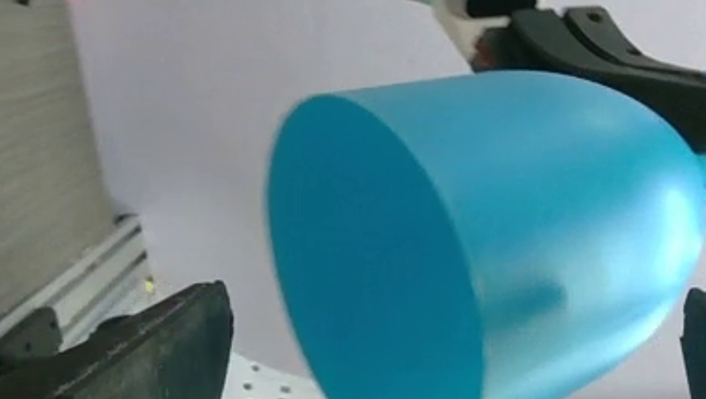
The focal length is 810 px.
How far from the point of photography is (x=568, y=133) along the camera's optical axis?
157mm

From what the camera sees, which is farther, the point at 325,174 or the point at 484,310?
the point at 325,174

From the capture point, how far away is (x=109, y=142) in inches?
33.85

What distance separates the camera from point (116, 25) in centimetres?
83.0

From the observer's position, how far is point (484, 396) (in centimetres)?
13.9

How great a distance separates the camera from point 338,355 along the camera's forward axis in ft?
0.549

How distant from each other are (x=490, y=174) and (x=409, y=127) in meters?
0.017

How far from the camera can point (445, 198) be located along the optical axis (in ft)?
0.446

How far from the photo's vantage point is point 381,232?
0.149 metres

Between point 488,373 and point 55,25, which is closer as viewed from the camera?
point 488,373

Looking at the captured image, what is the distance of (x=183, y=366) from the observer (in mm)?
129

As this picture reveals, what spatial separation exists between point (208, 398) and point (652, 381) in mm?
834

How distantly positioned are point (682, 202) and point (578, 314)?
0.043 meters

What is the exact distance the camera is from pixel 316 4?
0.803 meters

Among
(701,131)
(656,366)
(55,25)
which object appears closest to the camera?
(701,131)

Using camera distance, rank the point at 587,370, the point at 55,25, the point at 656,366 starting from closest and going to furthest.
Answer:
the point at 587,370 < the point at 55,25 < the point at 656,366

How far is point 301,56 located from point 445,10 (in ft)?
1.498

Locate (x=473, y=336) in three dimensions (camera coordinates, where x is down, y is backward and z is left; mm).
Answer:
(23, -137, -21)

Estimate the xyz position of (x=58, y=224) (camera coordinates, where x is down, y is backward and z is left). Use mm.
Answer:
(22, -738, 249)

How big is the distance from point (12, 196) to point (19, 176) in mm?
22

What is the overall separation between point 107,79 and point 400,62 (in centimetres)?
29.4

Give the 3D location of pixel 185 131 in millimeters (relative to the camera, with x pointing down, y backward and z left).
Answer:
(-70, -855, 166)

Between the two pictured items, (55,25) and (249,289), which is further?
(249,289)
